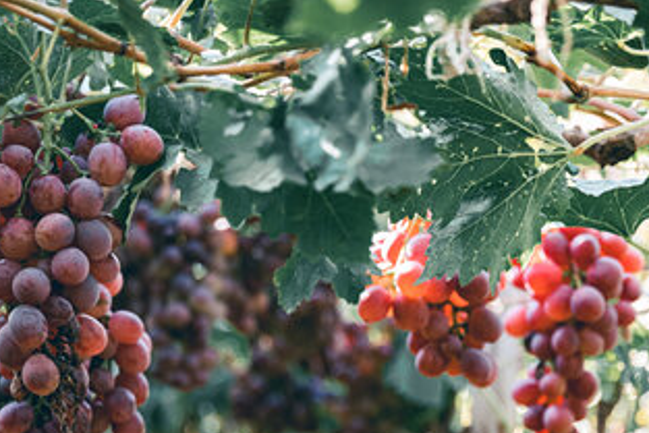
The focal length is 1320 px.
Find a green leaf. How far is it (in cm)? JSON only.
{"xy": [486, 170], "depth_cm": 90.5}
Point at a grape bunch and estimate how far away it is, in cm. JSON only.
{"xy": [36, 305], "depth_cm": 83.1}
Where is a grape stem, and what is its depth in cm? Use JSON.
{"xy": [635, 127], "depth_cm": 86.5}
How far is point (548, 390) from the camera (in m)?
1.068
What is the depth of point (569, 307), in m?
1.016
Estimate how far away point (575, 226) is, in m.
1.034
